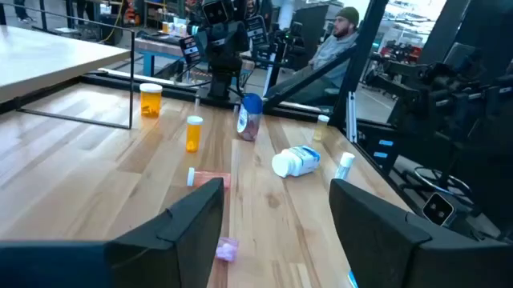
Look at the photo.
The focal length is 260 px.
- Estimate the camera's range to the blue label at (383, 142). Use mm. A rough figure will do.
- That's 835 mm.
- Quick one: is the white bottle at (296, 161) under 70 mm wide? (Y/N)
- Y.
- Can you tell how far the pink bottle at (198, 177) is from the camera? Use mm. A rough figure will do.
- Estimated at 406 mm.
- Can you estimate how long the white bottle at (296, 161) is? Use mm. A rough figure will do.
- Around 90 mm, longest side.
